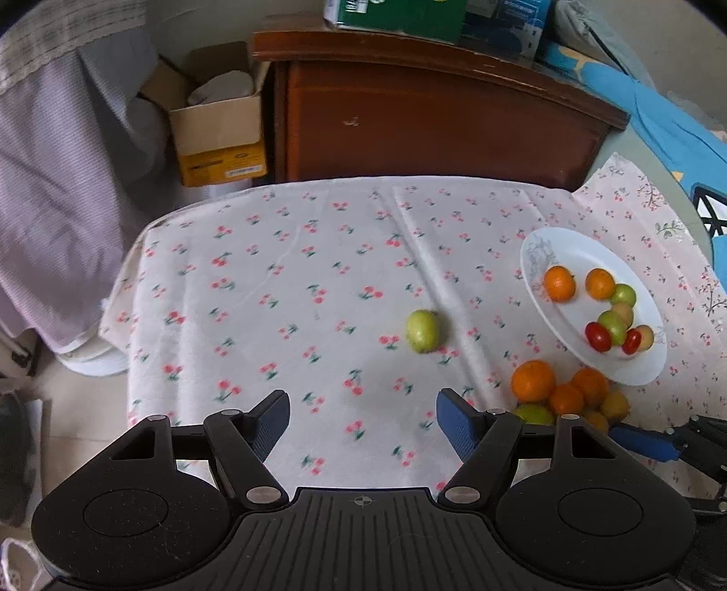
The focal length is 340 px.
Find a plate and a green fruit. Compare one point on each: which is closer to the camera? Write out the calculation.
Plate: at (549, 247), depth ≈ 33.0 cm
Green fruit: at (422, 323), depth ≈ 23.5 cm
Depths: 23.5 < 33.0
Closer: green fruit
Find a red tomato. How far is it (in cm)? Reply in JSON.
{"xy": [596, 335], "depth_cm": 25.2}
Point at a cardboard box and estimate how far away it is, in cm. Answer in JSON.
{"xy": [218, 138], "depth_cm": 38.9}
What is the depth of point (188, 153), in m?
0.39
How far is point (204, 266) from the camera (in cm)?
26.3
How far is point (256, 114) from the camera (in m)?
0.38
